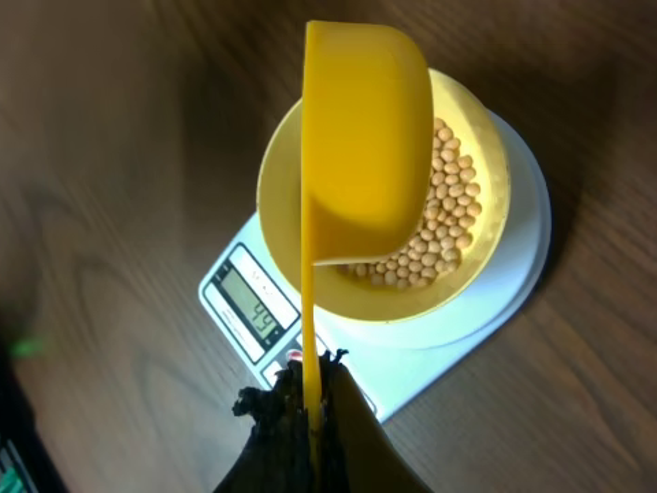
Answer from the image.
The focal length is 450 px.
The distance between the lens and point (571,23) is 24.7 centimeters.
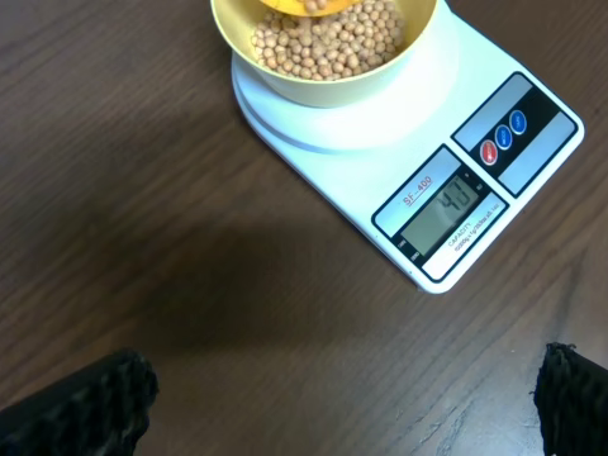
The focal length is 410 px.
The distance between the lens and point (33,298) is 26.7 centimeters.
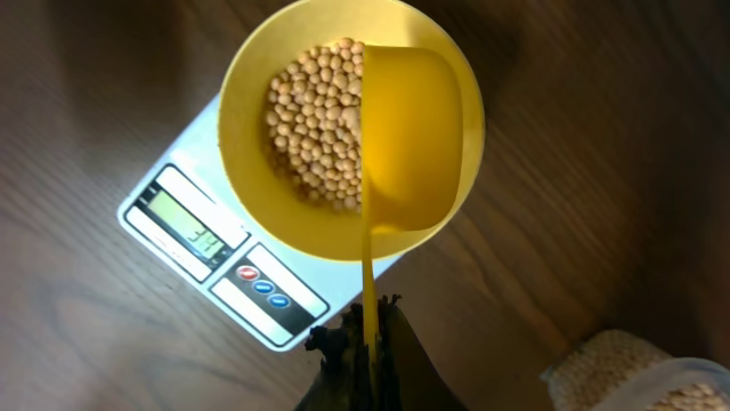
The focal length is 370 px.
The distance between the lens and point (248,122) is 17.8 centimeters.
